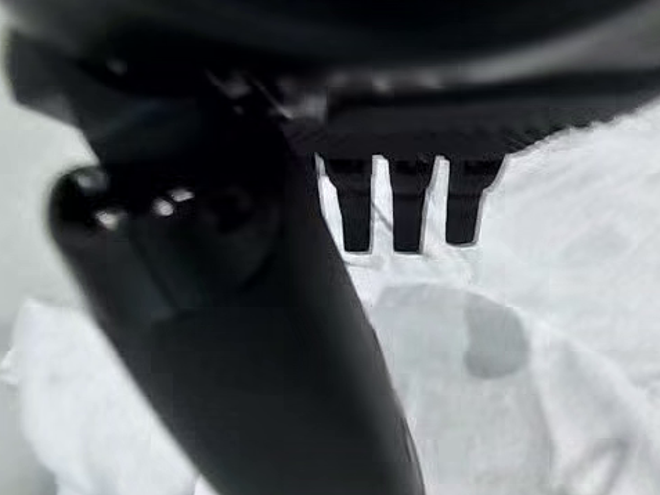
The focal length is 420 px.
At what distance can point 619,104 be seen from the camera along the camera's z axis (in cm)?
6.0

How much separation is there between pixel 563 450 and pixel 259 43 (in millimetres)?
181

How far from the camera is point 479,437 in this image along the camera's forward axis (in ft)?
0.560

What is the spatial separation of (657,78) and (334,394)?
6.9 centimetres

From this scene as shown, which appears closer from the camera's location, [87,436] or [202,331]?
[202,331]

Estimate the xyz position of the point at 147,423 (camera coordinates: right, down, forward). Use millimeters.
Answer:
(-100, 98, 241)

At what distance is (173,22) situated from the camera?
0.170 ft

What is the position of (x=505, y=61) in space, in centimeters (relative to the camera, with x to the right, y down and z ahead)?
(2.2, -2.3, 5.1)

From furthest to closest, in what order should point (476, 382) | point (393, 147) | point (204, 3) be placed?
1. point (476, 382)
2. point (393, 147)
3. point (204, 3)

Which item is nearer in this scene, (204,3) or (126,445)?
(204,3)

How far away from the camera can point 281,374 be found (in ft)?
0.203

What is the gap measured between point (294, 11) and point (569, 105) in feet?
0.133

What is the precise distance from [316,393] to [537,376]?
15.5cm

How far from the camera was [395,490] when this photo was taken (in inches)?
2.94

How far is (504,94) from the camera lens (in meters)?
0.056

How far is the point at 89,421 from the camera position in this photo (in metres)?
0.250

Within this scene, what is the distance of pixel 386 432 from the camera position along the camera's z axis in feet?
0.237

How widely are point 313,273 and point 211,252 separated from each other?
1.4 cm

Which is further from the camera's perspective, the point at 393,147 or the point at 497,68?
the point at 393,147

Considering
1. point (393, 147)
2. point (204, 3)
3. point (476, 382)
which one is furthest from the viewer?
point (476, 382)

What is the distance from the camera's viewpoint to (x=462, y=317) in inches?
8.36

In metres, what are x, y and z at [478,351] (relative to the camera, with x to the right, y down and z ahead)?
(0.073, 0.051, 0.198)

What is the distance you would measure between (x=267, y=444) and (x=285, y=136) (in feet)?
0.157
